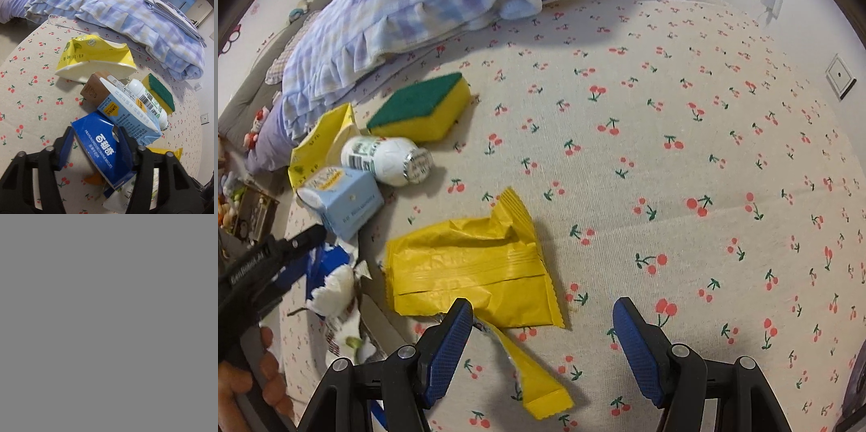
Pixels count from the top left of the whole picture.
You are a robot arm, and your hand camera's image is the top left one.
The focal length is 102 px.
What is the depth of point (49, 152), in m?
0.070
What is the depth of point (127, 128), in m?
0.113
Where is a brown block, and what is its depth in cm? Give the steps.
Pixel: (94, 90)
Endpoints: (87, 80), (109, 94)
Size in pixels = √((109 − 87)² + (94 − 80)²) = 26 px
True size ≈ 2.8 cm
Depth = focal length × true size ÷ size in pixels = 102 × 2.8 ÷ 26 = 11.0 cm
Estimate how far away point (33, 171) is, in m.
0.092
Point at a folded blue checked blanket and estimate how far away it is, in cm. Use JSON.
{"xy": [149, 33], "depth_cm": 16.9}
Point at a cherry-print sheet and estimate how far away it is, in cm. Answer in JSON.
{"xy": [17, 98], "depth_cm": 11.6}
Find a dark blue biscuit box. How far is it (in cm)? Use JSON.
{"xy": [99, 144], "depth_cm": 10.9}
